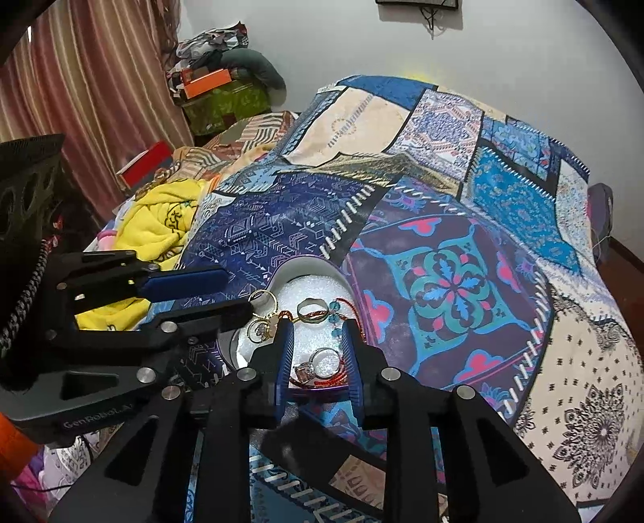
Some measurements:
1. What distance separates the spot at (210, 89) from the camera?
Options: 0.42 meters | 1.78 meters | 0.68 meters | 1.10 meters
1.10 meters
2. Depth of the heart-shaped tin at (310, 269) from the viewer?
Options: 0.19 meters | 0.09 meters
0.19 meters
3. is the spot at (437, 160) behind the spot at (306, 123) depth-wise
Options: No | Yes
No
